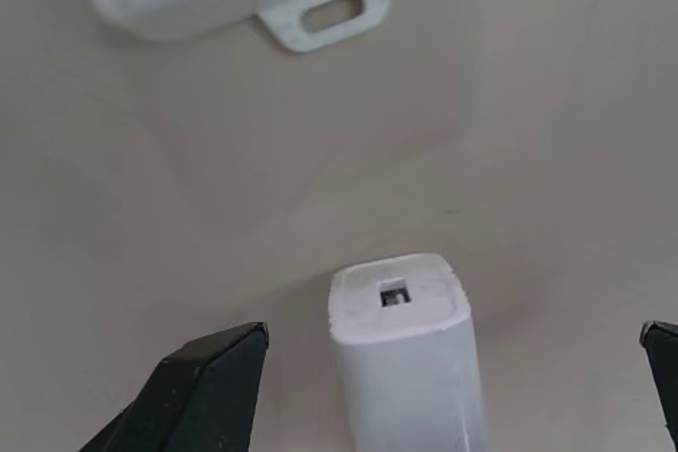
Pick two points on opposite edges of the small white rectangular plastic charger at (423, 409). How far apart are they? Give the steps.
True size ≈ 2.2 cm
Edge pixels: (349, 423), (482, 399)
Apparent size = √((482 − 349)² + (423 − 399)²) = 135 px
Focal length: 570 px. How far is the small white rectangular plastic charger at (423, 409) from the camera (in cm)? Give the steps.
Distance = focal length × true size / apparent size = 570 × 2.2 / 135 = 9.3 cm
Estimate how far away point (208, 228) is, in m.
0.107
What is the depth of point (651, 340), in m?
0.101
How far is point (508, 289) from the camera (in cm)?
12.1
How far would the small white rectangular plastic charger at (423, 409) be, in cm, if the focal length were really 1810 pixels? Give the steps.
Distance = focal length × true size / apparent size = 1810 × 2.2 / 135 = 29.5 cm
